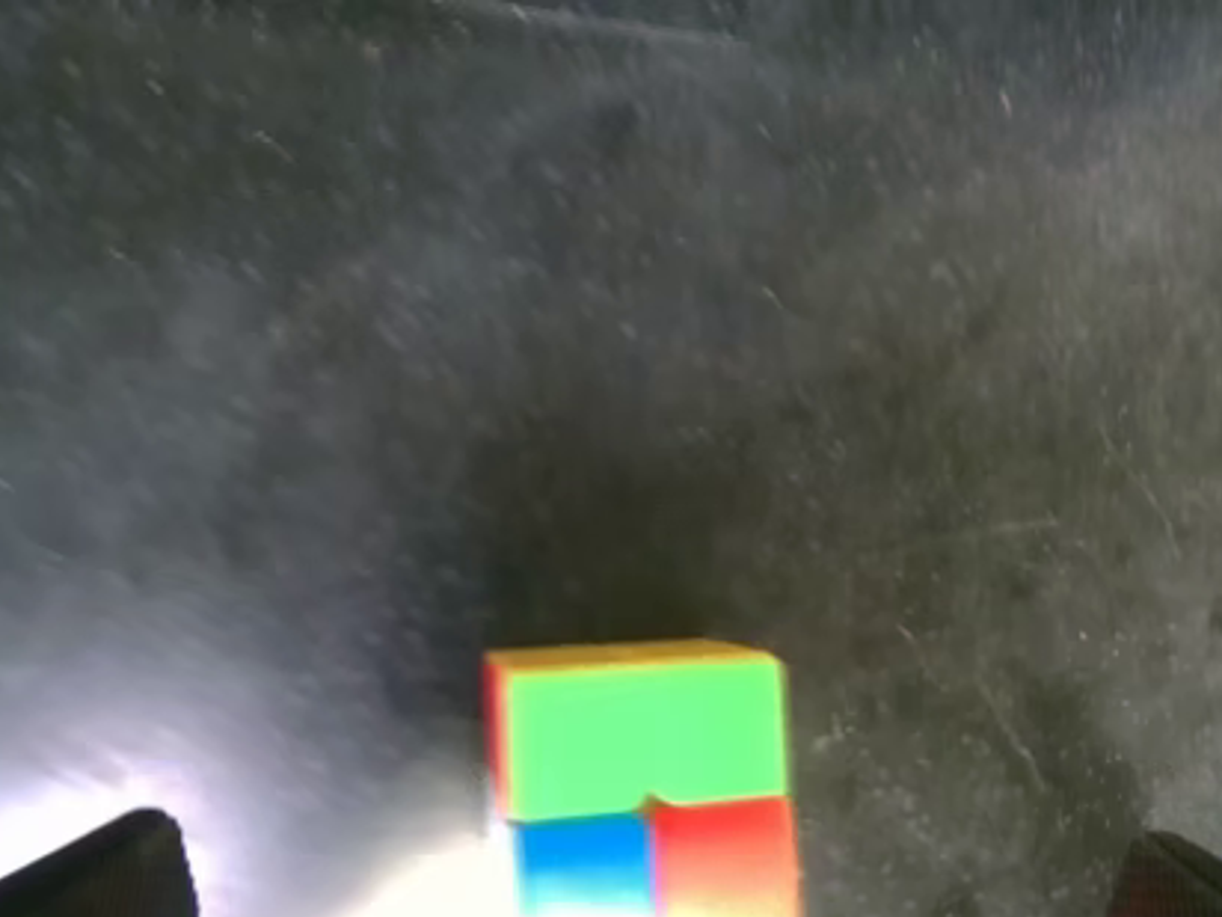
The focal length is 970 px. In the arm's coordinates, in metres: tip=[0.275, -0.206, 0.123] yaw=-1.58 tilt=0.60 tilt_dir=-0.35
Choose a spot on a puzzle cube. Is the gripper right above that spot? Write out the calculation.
Puzzle cube: pixel (639, 728)
Spot straight below the gripper: (567, 745)
Offset right in the picture: about 0.013 m
Offset up in the picture: about 0.002 m
Picture right, in the arm's axes = (cos(yaw), sin(yaw)) = (cos(-1.58), sin(-1.58)) = (-0.009, -1.000)
Picture up, in the arm's axes = (-sin(yaw), cos(yaw)) = (1.000, -0.009)
Move = offset right * picture right + offset up * picture up = 0.013 * (-0.009, -1.000) + 0.002 * (1.000, -0.009) = (0.002, -0.013) m
Target = tip + move = (0.275, -0.206) + (0.002, -0.013) = (0.277, -0.219) m
Distance to move = sqrt(0.002^2 + (-0.013)^2) = 0.013 m
Lined up (within 0.02 m)? 0.013 < 0.02, so yes
